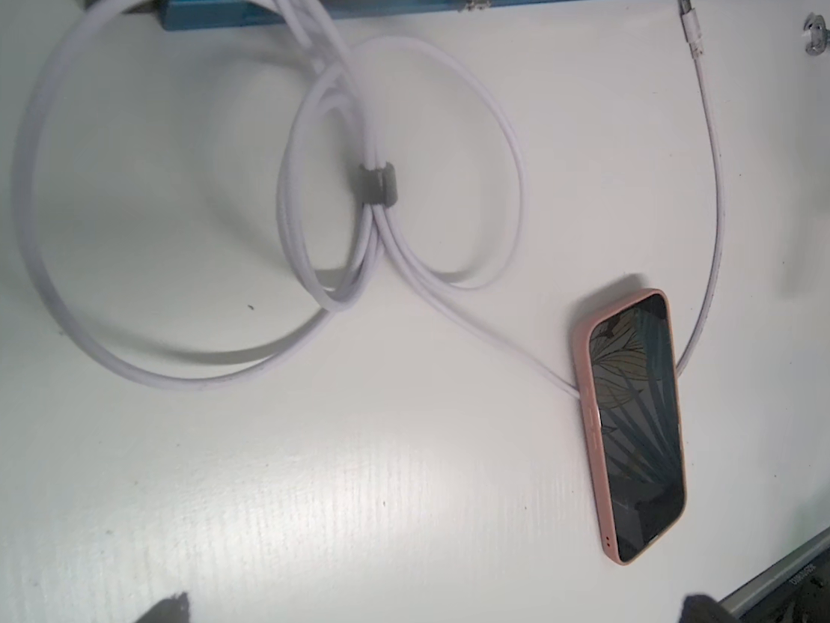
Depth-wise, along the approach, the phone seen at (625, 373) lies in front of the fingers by 19 centimetres.
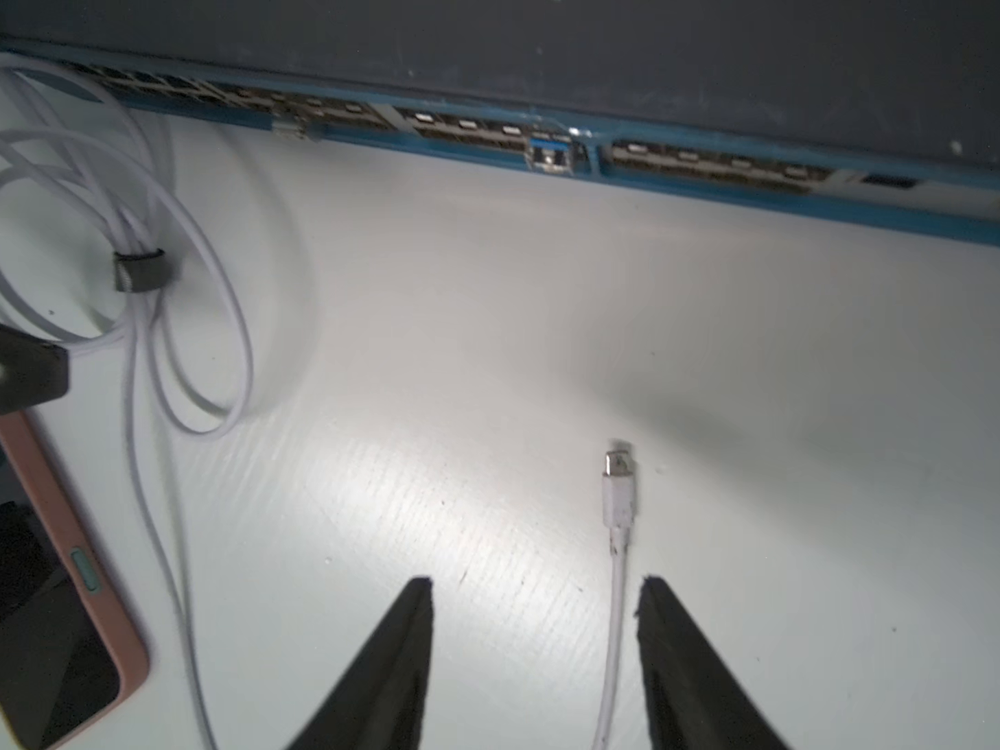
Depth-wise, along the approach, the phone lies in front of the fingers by 6 centimetres.
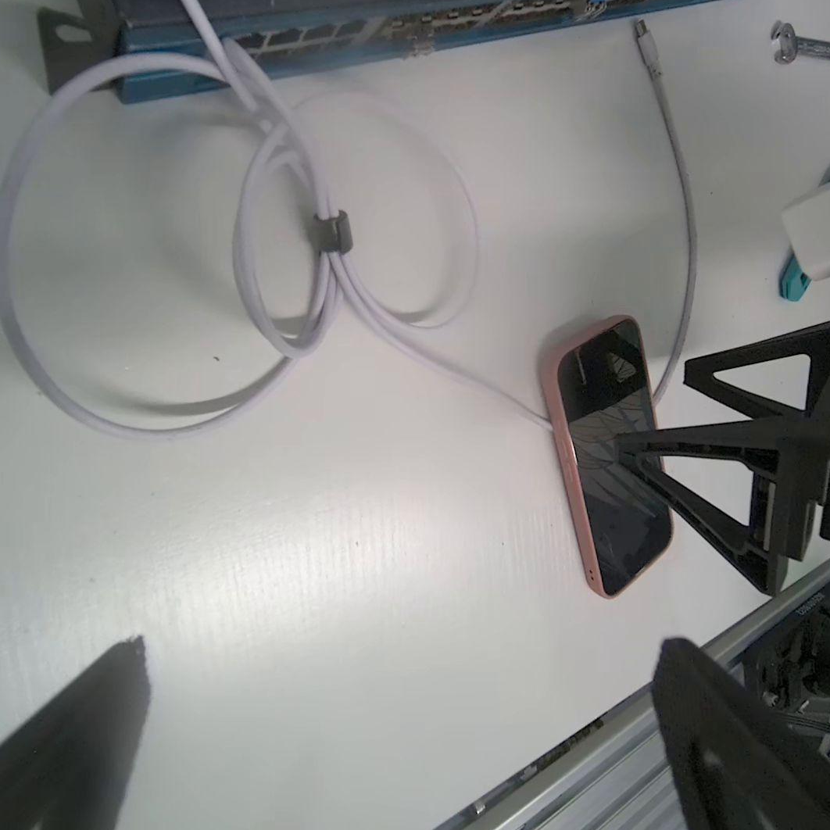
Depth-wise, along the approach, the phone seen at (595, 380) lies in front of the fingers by 20 centimetres.
